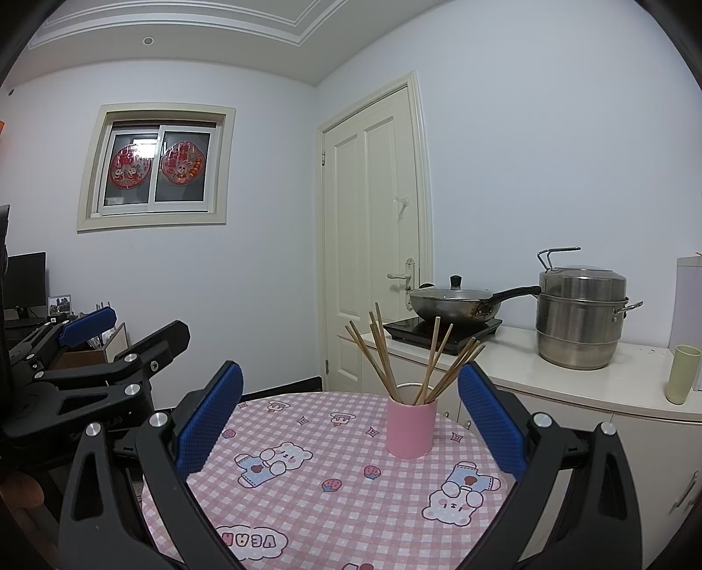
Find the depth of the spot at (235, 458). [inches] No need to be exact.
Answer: 14 in.
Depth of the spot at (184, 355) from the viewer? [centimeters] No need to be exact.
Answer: 143 cm.
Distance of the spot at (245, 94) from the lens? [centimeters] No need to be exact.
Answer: 152 cm.
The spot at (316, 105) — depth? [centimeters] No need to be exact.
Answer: 187 cm.
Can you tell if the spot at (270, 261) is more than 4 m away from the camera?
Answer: No.
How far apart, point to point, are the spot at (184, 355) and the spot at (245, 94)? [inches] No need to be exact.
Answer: 73 in.
